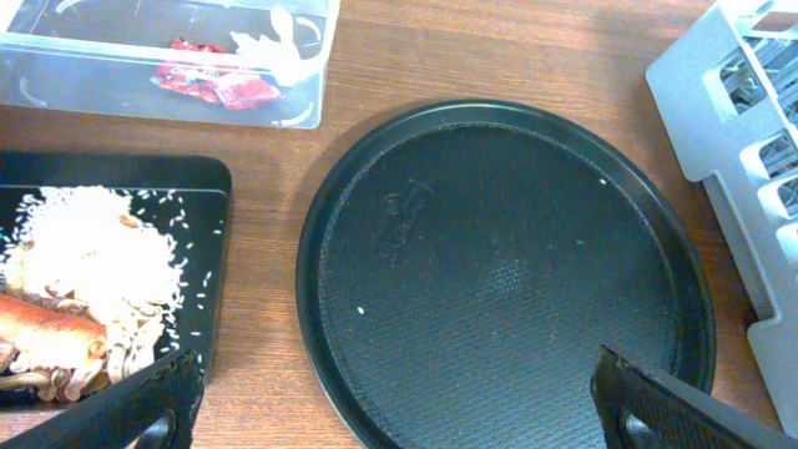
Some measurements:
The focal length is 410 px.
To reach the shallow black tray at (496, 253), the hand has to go right.
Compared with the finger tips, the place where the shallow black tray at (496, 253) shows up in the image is higher.
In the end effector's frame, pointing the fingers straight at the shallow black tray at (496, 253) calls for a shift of 8.8 cm to the right and 11.3 cm down.
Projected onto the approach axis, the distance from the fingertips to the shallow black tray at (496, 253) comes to 24.8 cm.
